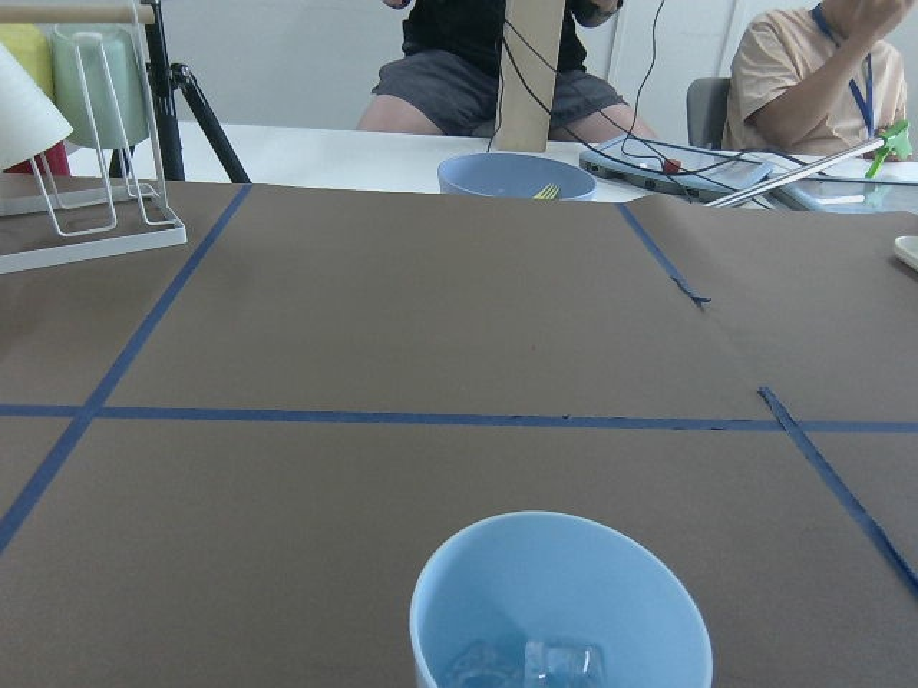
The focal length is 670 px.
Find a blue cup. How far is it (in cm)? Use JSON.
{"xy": [521, 576], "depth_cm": 21.1}
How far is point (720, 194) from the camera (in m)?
1.05
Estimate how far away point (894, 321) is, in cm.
52.8
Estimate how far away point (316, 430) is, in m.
0.36
